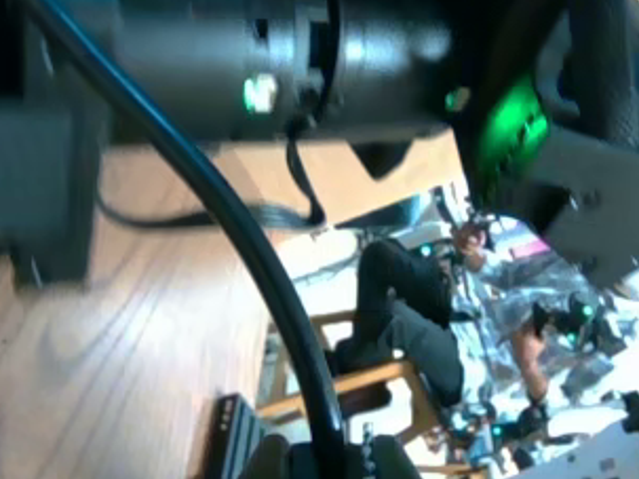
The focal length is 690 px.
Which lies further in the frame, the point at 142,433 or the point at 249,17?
the point at 142,433

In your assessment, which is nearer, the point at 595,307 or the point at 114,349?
the point at 114,349

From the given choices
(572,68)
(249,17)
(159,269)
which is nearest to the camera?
(249,17)

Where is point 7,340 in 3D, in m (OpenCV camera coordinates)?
(-0.199, 0.065, 0.441)

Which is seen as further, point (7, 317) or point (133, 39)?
point (7, 317)

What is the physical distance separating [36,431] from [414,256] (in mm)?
1827

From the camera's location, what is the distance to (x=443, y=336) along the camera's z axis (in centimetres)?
197.3

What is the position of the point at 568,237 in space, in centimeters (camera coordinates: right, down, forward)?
(6.4, -0.1, 17.6)

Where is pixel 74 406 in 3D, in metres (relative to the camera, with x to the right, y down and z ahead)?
(-0.170, 0.116, 0.479)

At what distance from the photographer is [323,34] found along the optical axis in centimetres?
14.7

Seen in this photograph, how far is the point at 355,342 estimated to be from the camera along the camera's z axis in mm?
2101

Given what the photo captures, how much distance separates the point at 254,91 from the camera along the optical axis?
0.146 m

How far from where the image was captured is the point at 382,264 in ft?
6.987

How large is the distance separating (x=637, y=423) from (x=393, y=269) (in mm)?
1740

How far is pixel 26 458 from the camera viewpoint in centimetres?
42.5

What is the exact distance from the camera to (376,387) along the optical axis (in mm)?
2071

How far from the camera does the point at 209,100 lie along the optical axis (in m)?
0.143

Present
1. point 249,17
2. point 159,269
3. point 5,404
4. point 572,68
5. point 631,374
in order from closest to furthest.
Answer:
point 249,17 < point 572,68 < point 5,404 < point 159,269 < point 631,374

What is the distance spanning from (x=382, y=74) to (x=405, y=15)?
14 millimetres

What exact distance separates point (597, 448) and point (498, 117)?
278 mm

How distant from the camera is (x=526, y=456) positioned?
180.8 centimetres

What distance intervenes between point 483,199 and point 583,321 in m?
1.785

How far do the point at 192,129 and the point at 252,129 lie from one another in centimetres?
1.4
